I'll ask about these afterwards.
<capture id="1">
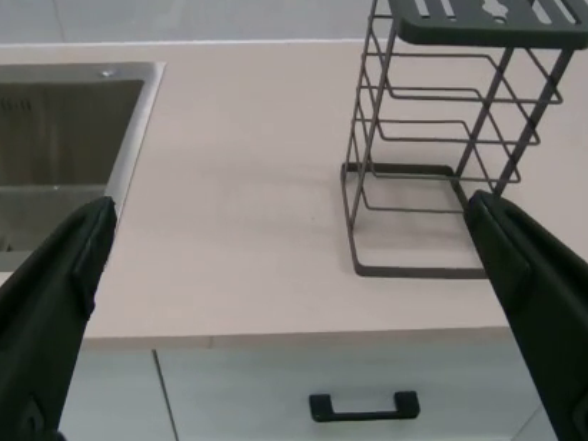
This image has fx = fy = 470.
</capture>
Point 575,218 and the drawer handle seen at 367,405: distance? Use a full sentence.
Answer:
The 3D distance between point 575,218 and the drawer handle seen at 367,405 comes to 26.2 cm.
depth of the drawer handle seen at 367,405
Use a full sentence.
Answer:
Along the camera's viewing axis, the drawer handle seen at 367,405 is 43.7 cm out.
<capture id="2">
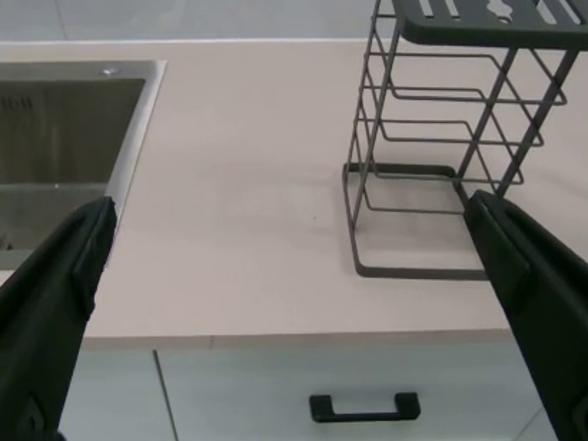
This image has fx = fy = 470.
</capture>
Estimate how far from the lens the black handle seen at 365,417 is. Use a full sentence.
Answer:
From the lens, the black handle seen at 365,417 is about 43.2 cm away.
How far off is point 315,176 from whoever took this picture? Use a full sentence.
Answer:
Point 315,176 lies at roughly 48.0 cm from the camera.
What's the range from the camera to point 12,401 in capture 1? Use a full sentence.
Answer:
In camera coordinates, point 12,401 in capture 1 has a depth of 6.8 cm.
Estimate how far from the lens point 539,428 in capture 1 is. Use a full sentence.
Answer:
The camera depth at point 539,428 in capture 1 is 51.8 cm.
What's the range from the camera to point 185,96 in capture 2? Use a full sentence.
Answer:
The distance from the camera to point 185,96 in capture 2 is 60.1 cm.
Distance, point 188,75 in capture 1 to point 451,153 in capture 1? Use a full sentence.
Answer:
The estimated distance from point 451,153 in capture 1 to point 188,75 in capture 1 is 36.8 cm.
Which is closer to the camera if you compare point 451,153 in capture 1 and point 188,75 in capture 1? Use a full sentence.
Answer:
Weighing point 451,153 in capture 1 against point 188,75 in capture 1 for camera distance, the nearer is point 451,153 in capture 1.
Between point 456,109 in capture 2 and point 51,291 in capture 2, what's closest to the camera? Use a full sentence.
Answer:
Between point 456,109 in capture 2 and point 51,291 in capture 2, the one more in the foreground is point 51,291 in capture 2.
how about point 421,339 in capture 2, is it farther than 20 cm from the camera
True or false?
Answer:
true
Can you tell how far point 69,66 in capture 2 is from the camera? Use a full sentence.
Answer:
The range from the camera to point 69,66 in capture 2 is 64.8 cm.
